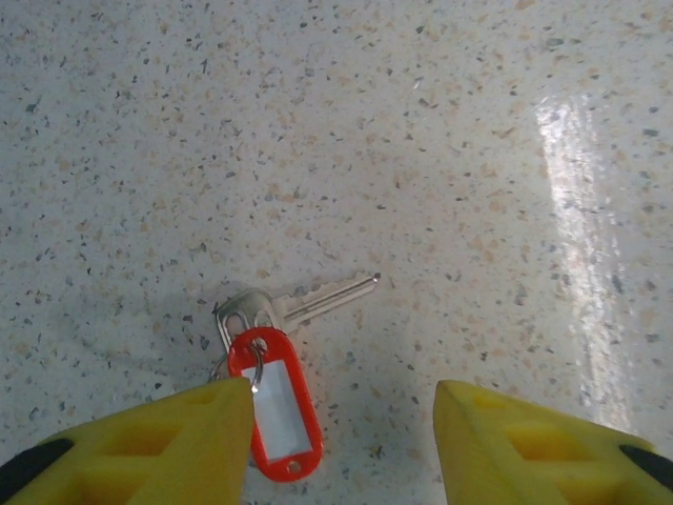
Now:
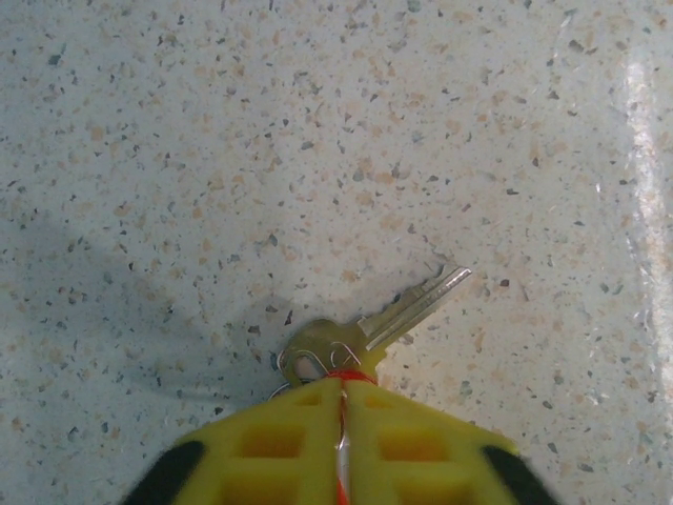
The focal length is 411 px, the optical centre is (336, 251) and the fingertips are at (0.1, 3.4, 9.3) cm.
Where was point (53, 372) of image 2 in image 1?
[18, 362]
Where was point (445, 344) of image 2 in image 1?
[334, 324]
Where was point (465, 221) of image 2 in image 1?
[347, 229]
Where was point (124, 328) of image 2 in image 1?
[81, 322]
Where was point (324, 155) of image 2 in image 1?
[243, 181]
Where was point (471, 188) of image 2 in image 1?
[352, 205]
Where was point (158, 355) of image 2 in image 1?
[109, 342]
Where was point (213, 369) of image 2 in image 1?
[155, 352]
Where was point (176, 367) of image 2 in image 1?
[123, 352]
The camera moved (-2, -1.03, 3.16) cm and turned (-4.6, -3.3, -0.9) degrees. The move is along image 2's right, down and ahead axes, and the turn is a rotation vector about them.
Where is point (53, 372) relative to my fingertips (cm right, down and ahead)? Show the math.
Same point in image 1: (18, 362)
Lens distortion: small
Without the rotation = (18, 362) rotated by (4.6, 3.3, 0.9) degrees = (58, 319)
Disparity in y = 319 - 372 = -53 px
Pixels from centre = 319 - 251 = 68 px
Depth = (focal length * move down - pixels from centre * move ahead) / disparity = (411 * (-1.03) - 68 * 3.16) / (-53) = (-423.33 - 214.88) / (-53) = -638.21 / (-53) = 12.0 cm
Right of the camera: about -8.4 cm
Down from the camera: about 3.6 cm
Offset = (right, down, depth) - fingertips = (-8.4, 3.6, 12.0) - (0.1, 3.4, 9.3) = (-8.5, 0.2, 2.7) cm
Between the fingers? no
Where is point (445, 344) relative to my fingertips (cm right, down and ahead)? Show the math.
Same point in image 1: (334, 324)
Lens distortion: small
Without the rotation = (334, 324) rotated by (4.6, 3.3, 0.9) degrees = (357, 291)
Disparity in x = 357 - 445 = -88 px
Pixels from centre = 357 - 336 = 21 px
Depth = (focal length * move right - pixels from centre * move ahead) / disparity = (411 * (-2) - 21 * 3.16) / (-88) = (-822 - 66.36) / (-88) = -888.36 / (-88) = 10.1 cm
Right of the camera = (x - centre x) * depth / focal length = (445 - 336) * 10.1 / 411 = 2.7 cm
Down from the camera = (y - centre y) * depth / focal length = (344 - 251) * 10.1 / 411 = 2.3 cm
Offset = (right, down, depth) - fingertips = (2.7, 2.3, 10.1) - (0.1, 3.4, 9.3) = (2.6, -1.1, 0.8) cm
Between the fingers? maybe
